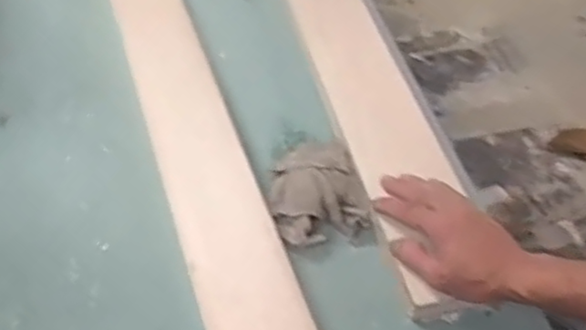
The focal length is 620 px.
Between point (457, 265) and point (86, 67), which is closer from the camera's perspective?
point (457, 265)

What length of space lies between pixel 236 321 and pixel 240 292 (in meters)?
0.032

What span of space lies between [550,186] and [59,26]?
4.858 feet

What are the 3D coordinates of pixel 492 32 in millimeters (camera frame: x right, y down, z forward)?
(675, -464, 2285)

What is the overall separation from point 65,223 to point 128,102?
21.6 cm

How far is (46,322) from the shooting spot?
68.6 cm

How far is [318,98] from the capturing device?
0.895m

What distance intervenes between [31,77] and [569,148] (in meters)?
1.625

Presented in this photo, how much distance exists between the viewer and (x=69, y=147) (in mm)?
826

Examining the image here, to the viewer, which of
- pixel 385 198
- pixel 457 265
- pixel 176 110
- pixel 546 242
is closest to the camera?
pixel 457 265

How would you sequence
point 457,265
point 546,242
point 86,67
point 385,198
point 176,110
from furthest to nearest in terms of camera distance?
point 546,242 > point 86,67 > point 176,110 > point 385,198 > point 457,265

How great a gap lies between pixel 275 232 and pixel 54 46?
1.660ft

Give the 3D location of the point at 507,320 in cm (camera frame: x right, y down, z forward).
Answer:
(21.9, 16.1, 71.3)

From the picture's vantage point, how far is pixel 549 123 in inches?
83.01

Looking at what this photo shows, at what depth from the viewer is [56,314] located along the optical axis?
69.3 centimetres

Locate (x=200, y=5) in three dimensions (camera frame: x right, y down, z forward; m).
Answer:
(-0.158, -0.269, 1.032)

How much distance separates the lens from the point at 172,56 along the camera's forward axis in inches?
34.76

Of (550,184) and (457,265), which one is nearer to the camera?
(457,265)

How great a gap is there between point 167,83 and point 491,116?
4.923 ft

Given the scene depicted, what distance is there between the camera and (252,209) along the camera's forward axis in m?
0.739

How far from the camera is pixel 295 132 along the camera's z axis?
0.868 m

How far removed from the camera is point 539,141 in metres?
2.032

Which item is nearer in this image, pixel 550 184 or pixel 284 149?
pixel 284 149
